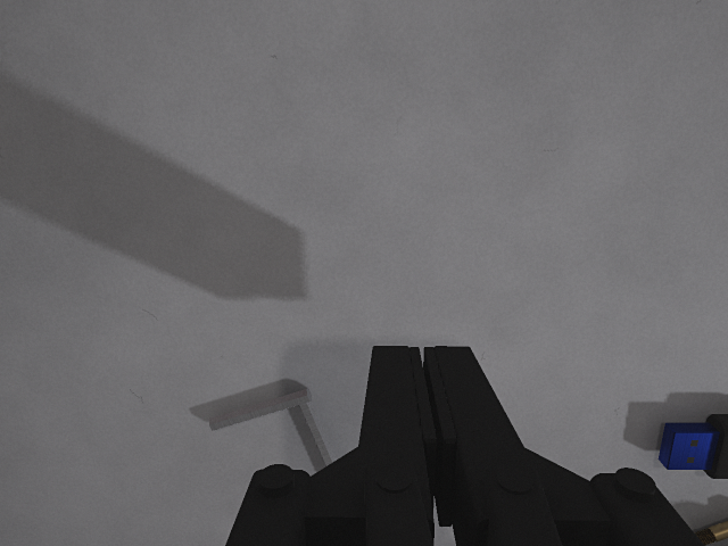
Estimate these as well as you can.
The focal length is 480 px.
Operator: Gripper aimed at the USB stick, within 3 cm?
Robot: No.
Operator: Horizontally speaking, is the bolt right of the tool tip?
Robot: Yes.
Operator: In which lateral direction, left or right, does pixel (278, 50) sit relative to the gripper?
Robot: Left.
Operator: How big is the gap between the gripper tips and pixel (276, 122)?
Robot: 6.7 cm.
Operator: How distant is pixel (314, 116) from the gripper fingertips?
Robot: 6.5 cm.
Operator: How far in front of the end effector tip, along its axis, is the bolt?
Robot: 1.7 cm.
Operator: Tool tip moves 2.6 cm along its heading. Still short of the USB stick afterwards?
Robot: No.
